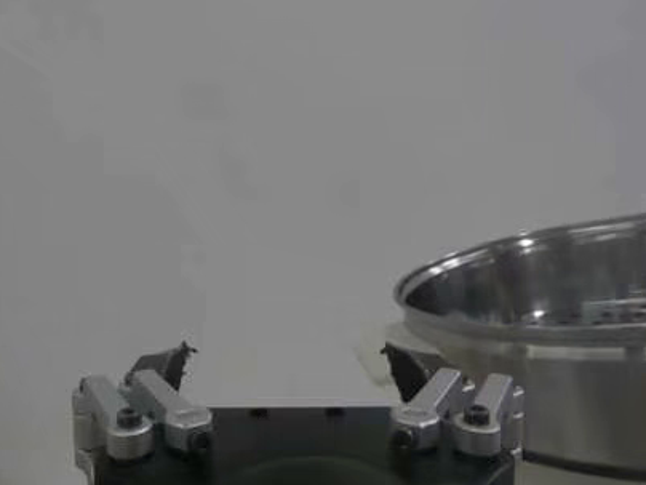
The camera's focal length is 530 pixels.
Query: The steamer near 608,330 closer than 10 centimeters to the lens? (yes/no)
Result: no
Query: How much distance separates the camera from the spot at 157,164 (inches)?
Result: About 23.4 inches.
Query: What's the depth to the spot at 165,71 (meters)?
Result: 0.585 meters or so.
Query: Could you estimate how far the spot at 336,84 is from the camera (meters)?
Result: 0.631 meters or so.
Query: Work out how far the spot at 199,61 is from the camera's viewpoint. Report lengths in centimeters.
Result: Somewhere near 59.3 centimeters.
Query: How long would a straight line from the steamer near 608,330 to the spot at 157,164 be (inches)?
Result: Approximately 19.1 inches.
